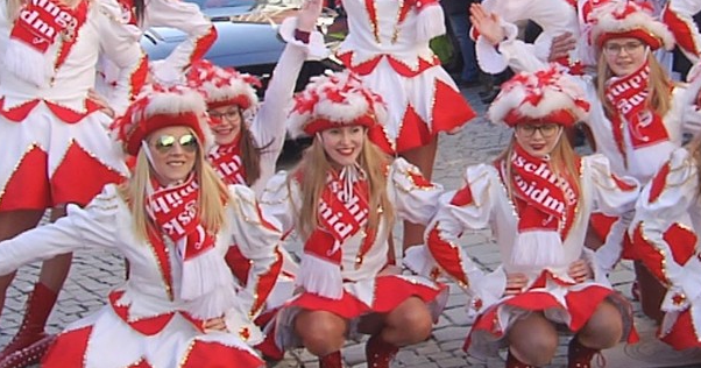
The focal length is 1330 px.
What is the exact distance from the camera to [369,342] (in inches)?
208

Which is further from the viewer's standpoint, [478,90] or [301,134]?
[478,90]

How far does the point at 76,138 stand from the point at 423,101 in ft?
4.85

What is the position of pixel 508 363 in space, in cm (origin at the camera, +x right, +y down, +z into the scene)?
(61, 70, 514)

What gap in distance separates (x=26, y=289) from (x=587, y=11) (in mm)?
3328

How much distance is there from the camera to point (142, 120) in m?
4.70

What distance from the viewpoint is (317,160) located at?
5128 mm

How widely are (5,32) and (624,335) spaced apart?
277cm

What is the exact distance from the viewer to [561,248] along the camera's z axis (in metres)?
5.05

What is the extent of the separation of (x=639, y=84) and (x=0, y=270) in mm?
2691

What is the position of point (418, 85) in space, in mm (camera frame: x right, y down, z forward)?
(300, -433, 5813)

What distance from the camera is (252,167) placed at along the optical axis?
221 inches

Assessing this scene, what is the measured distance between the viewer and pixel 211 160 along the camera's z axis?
209 inches

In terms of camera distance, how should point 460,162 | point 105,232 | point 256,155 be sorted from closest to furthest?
point 105,232 < point 256,155 < point 460,162

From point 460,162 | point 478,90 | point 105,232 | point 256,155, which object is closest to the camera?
point 105,232

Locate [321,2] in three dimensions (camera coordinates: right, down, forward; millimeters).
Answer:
(-123, -785, 5745)

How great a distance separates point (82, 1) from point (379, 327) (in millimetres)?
1855

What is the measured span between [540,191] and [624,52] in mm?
871

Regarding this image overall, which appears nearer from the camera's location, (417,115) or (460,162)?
(417,115)

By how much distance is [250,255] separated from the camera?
4.93 metres

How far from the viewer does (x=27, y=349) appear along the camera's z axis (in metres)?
5.71

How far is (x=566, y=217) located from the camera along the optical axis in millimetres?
5031
